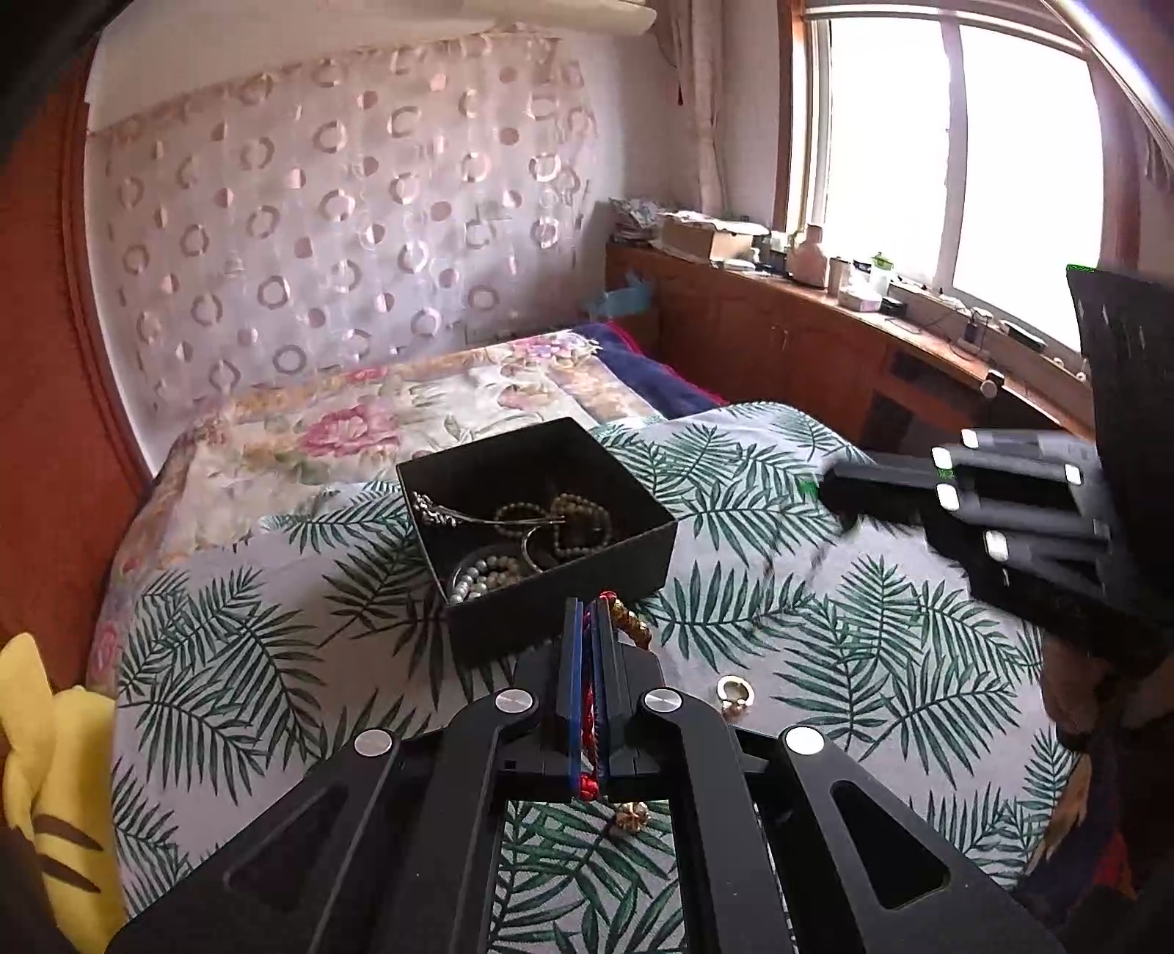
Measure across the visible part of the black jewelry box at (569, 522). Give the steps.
Actual size ≈ 14.0 cm
Edges: (428, 566), (653, 497)
Size in pixels = √((653 - 428)² + (566 - 497)²) = 235 px
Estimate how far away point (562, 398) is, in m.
1.103
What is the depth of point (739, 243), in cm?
154.1
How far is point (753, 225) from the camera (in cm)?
155.8
